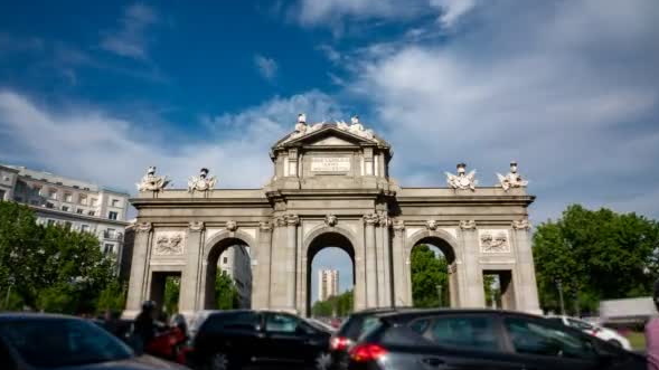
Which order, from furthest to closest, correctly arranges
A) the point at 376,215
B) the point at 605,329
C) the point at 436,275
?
the point at 436,275 > the point at 376,215 > the point at 605,329

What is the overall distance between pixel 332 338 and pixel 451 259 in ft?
83.0

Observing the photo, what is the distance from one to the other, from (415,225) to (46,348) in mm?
29061

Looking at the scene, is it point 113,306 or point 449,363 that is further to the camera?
point 113,306

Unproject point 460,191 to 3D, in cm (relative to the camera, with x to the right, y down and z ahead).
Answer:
(1011, 53, 3349)

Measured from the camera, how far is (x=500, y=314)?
662 cm

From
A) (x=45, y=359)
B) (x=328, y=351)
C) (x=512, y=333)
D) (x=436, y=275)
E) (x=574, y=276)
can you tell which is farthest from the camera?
(x=436, y=275)

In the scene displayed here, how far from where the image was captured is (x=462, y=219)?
32694 mm

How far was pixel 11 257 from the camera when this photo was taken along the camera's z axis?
4840 cm

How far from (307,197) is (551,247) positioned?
38.4 metres

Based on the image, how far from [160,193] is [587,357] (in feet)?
108

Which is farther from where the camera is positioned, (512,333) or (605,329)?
(605,329)

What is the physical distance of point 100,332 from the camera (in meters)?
6.71

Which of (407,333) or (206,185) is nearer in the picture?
(407,333)

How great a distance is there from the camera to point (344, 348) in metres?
9.51

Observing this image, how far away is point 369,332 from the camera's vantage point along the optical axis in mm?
6592

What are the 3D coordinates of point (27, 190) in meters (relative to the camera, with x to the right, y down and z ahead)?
(-52.82, 1.00, 76.14)

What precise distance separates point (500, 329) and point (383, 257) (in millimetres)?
23852

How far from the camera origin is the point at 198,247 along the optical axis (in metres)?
32.7

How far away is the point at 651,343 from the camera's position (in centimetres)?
473

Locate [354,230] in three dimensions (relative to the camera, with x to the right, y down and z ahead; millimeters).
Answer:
(1759, 3278, 30941)

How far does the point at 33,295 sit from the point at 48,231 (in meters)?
7.39

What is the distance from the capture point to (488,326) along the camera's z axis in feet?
21.1
